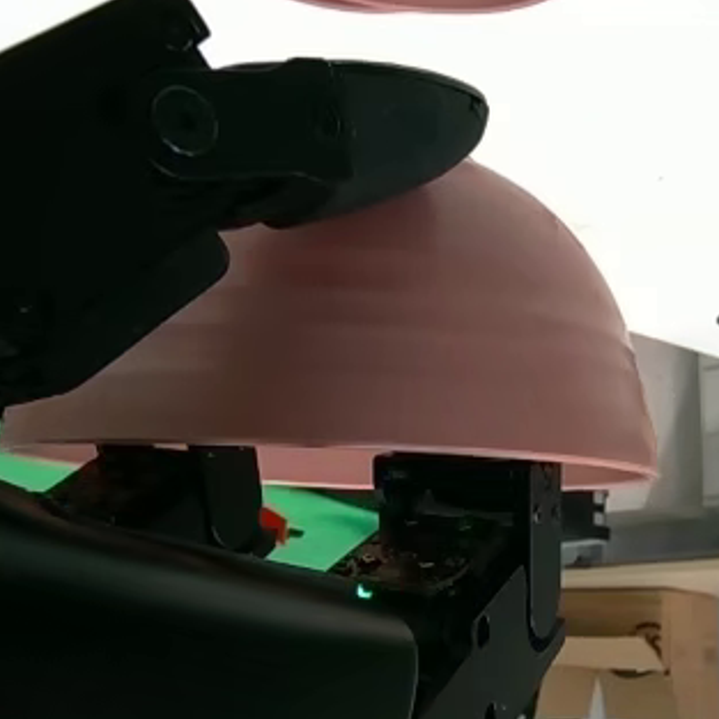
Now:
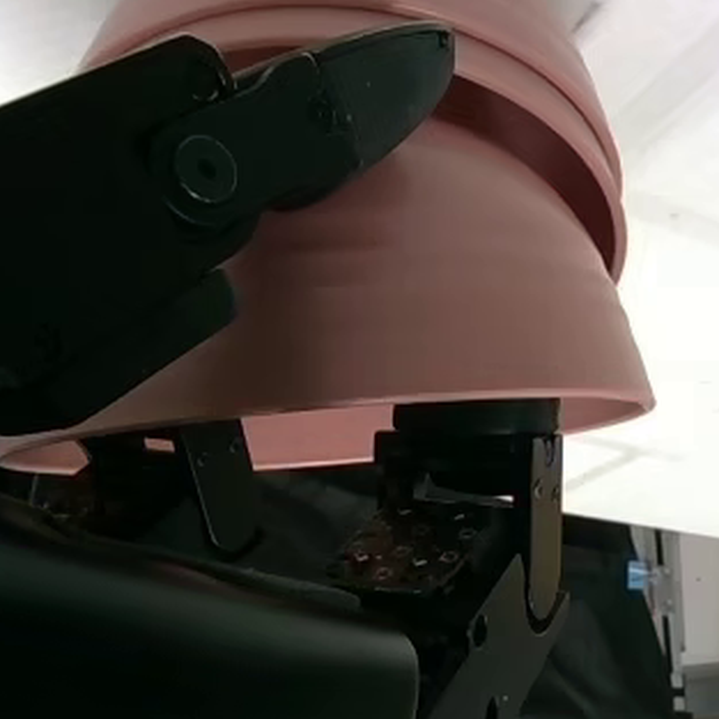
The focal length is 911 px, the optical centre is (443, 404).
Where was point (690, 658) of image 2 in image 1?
[615, 504]
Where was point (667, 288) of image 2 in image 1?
[619, 39]
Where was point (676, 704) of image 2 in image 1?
[596, 517]
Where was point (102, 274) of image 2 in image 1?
on the gripper
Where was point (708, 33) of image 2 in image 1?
out of view
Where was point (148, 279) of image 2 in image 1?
on the gripper
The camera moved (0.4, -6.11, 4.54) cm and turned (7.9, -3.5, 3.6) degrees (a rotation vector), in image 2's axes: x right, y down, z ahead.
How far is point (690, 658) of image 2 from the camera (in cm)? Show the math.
Match in image 1: (615, 504)
Lens distortion: small
Corrected for the turn = (615, 504) rotated by (-7.9, 3.5, -3.6) degrees = (689, 623)
Disparity in y = 623 - 658 = -35 px
Pixels from centre = 623 - 404 = 219 px
Depth = (focal length · move down - pixels from centre · move ahead) / disparity = (911 · (-6.11) - 219 · 4.54) / (-35) = (-5566.21 - 994.26) / (-35) = -6560.47 / (-35) = 187.4 cm
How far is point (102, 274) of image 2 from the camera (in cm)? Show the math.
Match in image 1: it moves with the camera, so can't triangulate
Depth ≈ 9.1 cm
